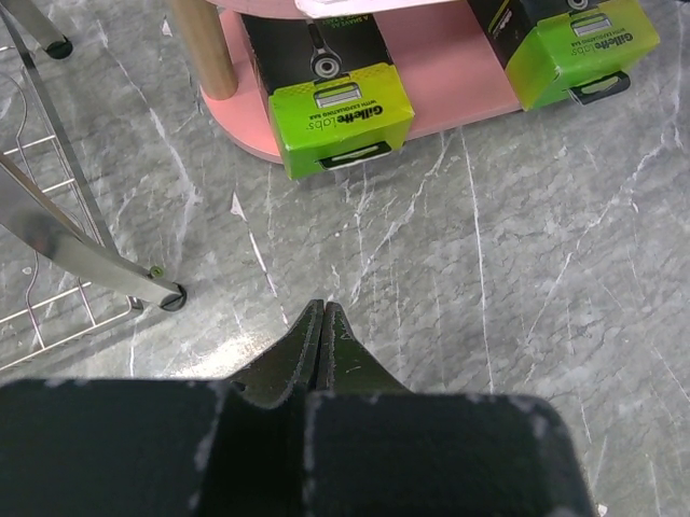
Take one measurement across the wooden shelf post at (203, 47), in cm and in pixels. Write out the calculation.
Physical size ≈ 2.8 cm
Endpoints: (189, 52), (226, 39)
Size in the image = √((226 − 189)² + (52 − 39)²) = 39 px
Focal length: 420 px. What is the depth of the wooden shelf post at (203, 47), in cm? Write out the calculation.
Depth = focal length × physical size / size in the image = 420 × 2.8 / 39 = 30.2 cm
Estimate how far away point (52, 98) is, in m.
0.378
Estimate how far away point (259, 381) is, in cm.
7.8
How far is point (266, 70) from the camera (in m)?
0.304
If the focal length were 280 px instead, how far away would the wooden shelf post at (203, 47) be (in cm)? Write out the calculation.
Depth = focal length × physical size / size in the image = 280 × 2.8 / 39 = 20.1 cm
